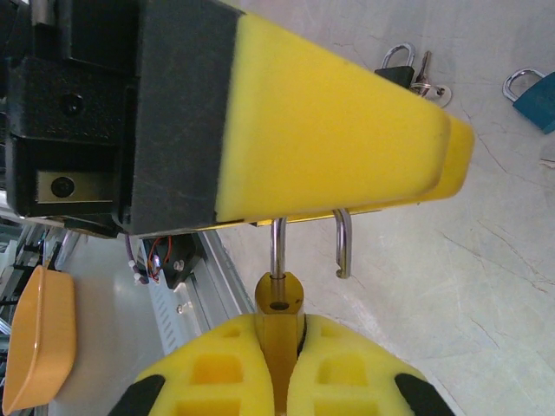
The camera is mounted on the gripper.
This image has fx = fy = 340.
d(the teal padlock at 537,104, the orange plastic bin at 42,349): 0.679 m
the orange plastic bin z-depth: 0.535 m
